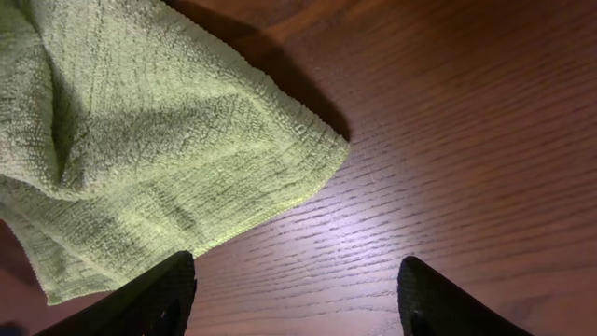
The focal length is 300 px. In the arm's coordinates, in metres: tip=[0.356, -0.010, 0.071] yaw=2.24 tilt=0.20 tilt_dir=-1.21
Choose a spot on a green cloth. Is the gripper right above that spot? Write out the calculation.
Green cloth: pixel (162, 149)
Spot straight below the gripper: (319, 191)
Error right in the image ≈ -0.083 m
Error up in the image ≈ 0.017 m
Image right, in the arm's axes = (cos(yaw), sin(yaw)) = (cos(2.24), sin(2.24)) = (-0.620, 0.784)
Image up, in the arm's axes = (-sin(yaw), cos(yaw)) = (-0.784, -0.620)
Move = error right * image right + error up * image up = -0.083 * (-0.620, 0.784) + 0.017 * (-0.784, -0.620) = (0.038, -0.076) m
New position = tip + move = (0.356, -0.010) + (0.038, -0.076) = (0.394, -0.086) m
Distance to move = sqrt(0.038^2 + (-0.076)^2) = 0.085 m
Lined up (within 0.02 m)? 0.085 >= 0.02, so no
